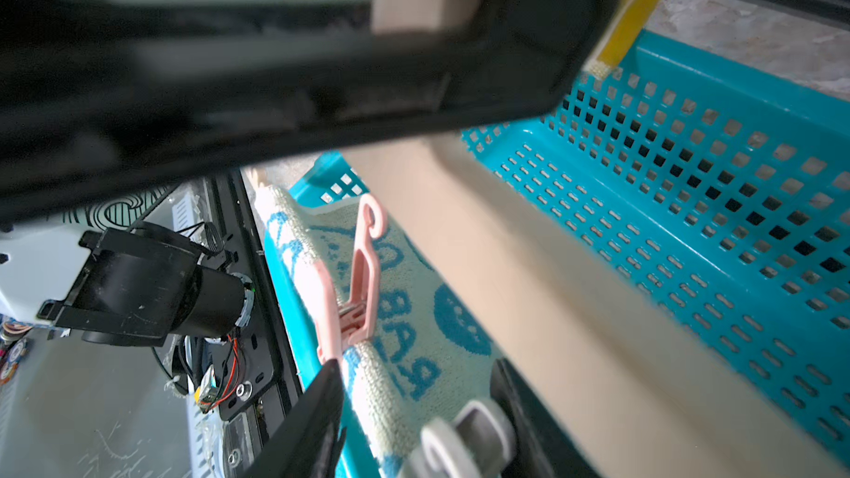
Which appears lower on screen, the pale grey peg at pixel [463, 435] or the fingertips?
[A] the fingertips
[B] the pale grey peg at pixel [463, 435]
B
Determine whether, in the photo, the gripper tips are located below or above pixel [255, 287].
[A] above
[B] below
B
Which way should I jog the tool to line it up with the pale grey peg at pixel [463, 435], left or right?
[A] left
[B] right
B
